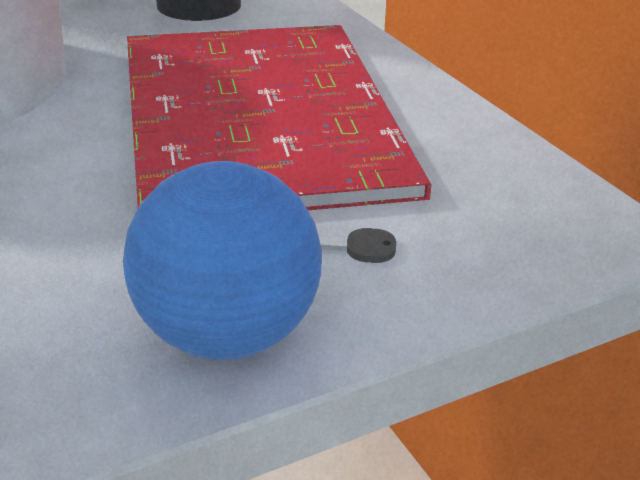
When the key located at (x=364, y=245) and the ball located at (x=222, y=260) are compared by distance to the camera, the closer is the ball.
When the book located at (x=269, y=114) and the spot at pixel (x=198, y=270) are compared by distance to the camera, the closer is the spot at pixel (x=198, y=270).
When the spot at pixel (x=312, y=90) and the spot at pixel (x=532, y=113) are compared by distance to the camera, the closer is the spot at pixel (x=312, y=90).
When the spot at pixel (x=408, y=108) and the spot at pixel (x=342, y=203) are compared by distance to the camera, the closer is the spot at pixel (x=342, y=203).
When the spot at pixel (x=316, y=305) and the spot at pixel (x=243, y=142) are compared by distance to the camera, the closer is the spot at pixel (x=316, y=305).
The spot at pixel (x=198, y=270) and the spot at pixel (x=532, y=113) are 76.5 centimeters apart.
